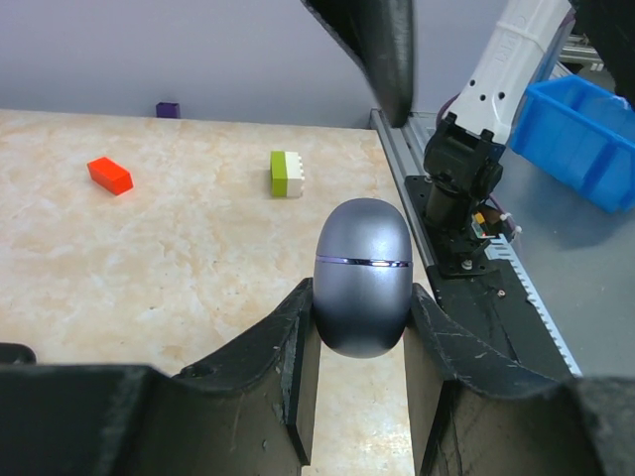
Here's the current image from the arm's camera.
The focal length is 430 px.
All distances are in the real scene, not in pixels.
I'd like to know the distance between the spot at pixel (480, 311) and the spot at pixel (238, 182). The spot at pixel (480, 311) and the spot at pixel (238, 182) sit about 0.361 m from each other.
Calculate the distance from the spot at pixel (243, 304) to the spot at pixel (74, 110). The spot at pixel (243, 304) and the spot at pixel (74, 110) sit about 0.533 m from each other.
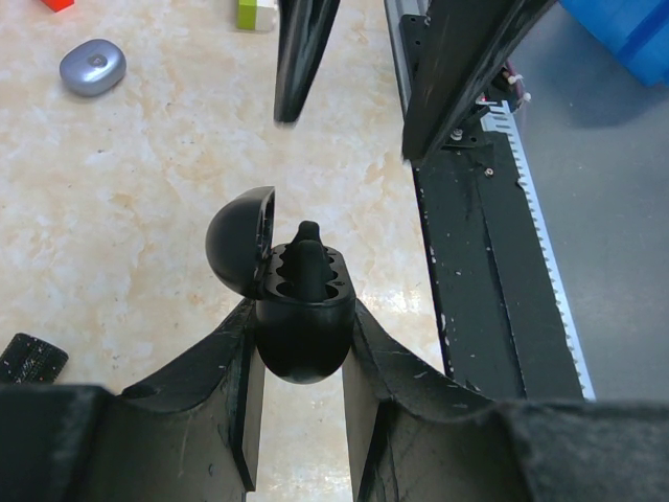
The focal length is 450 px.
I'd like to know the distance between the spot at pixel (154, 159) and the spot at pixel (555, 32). The spot at pixel (154, 159) and the spot at pixel (555, 32) sit about 0.548 m from each other.
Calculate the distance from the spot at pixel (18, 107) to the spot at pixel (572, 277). The spot at pixel (18, 107) and the spot at pixel (572, 277) sit about 0.554 m from each other.
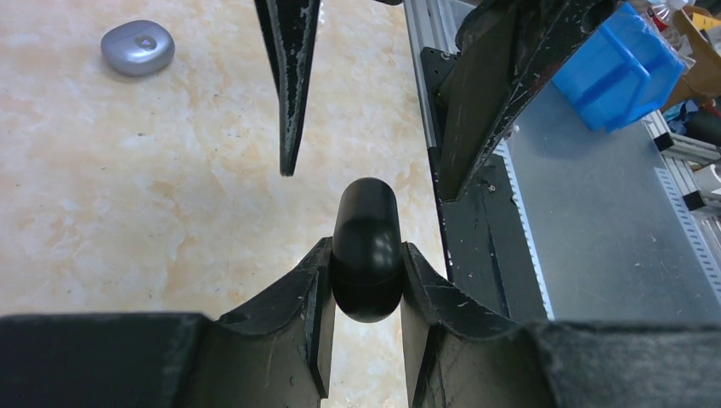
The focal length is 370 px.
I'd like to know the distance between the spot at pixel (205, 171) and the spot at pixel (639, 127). The spot at pixel (205, 171) and the spot at pixel (639, 127) sit about 0.773 m from each other.
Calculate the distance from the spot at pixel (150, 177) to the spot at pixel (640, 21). The spot at pixel (150, 177) and the spot at pixel (640, 21) sit about 0.779 m from each other.
